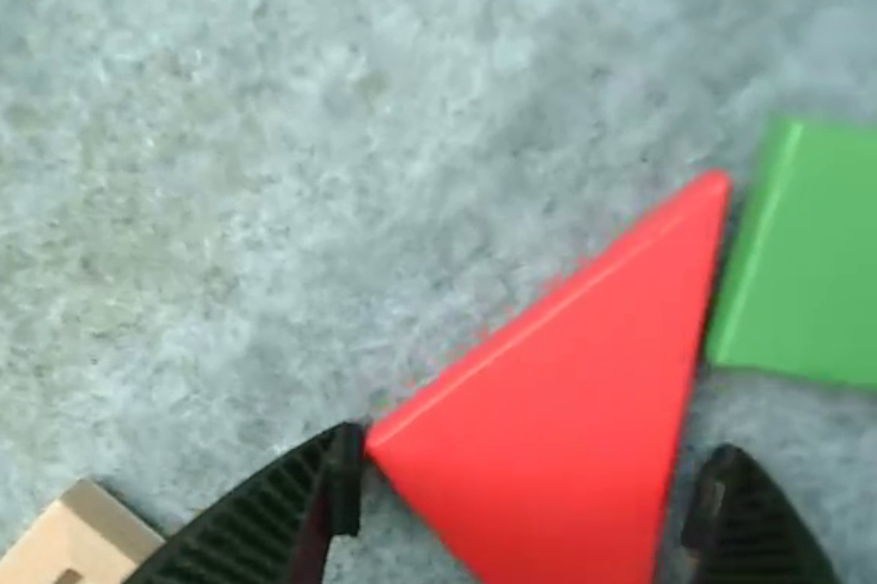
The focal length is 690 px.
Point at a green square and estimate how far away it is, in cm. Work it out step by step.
Location: (797, 309)
Endpoints: (792, 373), (825, 123)
Span in the image = √((825 - 792)² + (373 - 123)²) = 252 px
Real span ≈ 3.4 cm
Distance from the camera = focal length × real span / span in the image = 690 × 3.4 / 252 = 9.3 cm
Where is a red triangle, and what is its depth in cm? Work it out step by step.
Location: (532, 455)
Endpoints: (430, 384), (677, 432)
Span in the image = √((677 - 430)² + (432 - 384)²) = 252 px
Real span ≈ 3.6 cm
Distance from the camera = focal length × real span / span in the image = 690 × 3.6 / 252 = 9.9 cm
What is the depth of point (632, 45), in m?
0.10
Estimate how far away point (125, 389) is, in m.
0.12
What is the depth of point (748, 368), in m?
0.10
